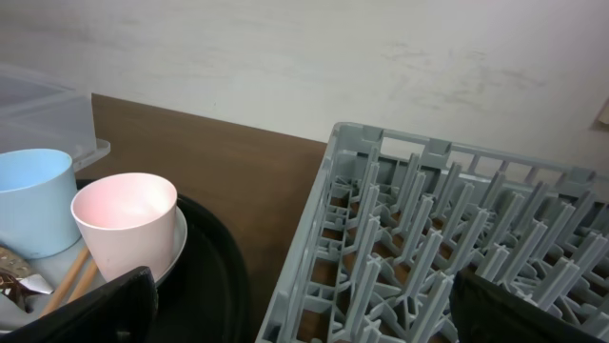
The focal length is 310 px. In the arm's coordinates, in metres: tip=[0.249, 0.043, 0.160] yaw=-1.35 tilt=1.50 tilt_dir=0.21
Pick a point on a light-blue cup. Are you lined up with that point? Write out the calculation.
Light-blue cup: pixel (39, 229)
Spot straight below the gripper: below the image
Offset right in the image ≈ -0.218 m
Offset up in the image ≈ 0.143 m
Image right, in the arm's axes = (cos(yaw), sin(yaw)) = (cos(-1.35), sin(-1.35)) = (0.219, -0.976)
Image up, in the arm's axes = (-sin(yaw), cos(yaw)) = (0.976, 0.219)
Move = offset right × image right + offset up × image up = -0.218 × (0.219, -0.976) + 0.143 × (0.976, 0.219) = (0.092, 0.244) m
New position = tip + move = (0.249, 0.043) + (0.092, 0.244) = (0.341, 0.287) m
Length of the move = √(0.092² + 0.244²) = 0.261 m
Lined up (within 0.02 m)? 0.261 ≥ 0.02, so no
